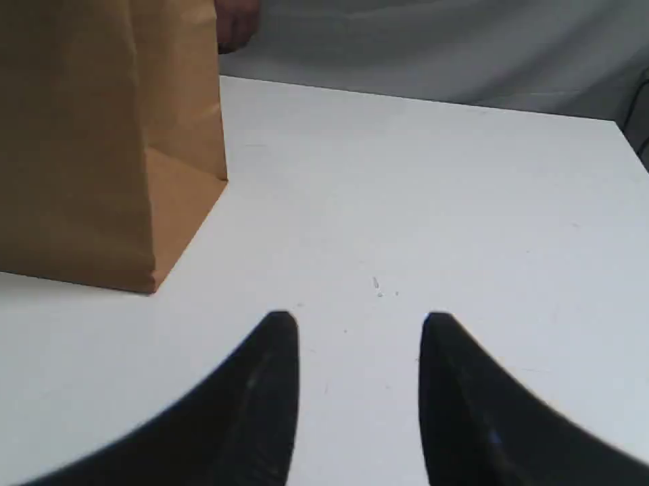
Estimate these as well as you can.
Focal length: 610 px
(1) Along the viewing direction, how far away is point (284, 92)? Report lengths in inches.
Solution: 24.1 in
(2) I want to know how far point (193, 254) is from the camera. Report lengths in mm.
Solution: 390 mm
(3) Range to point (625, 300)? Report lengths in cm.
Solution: 38.3 cm
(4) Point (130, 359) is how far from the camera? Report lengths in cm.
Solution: 31.9 cm
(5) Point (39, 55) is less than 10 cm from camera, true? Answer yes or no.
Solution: no
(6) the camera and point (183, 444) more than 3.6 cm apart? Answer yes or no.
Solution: yes
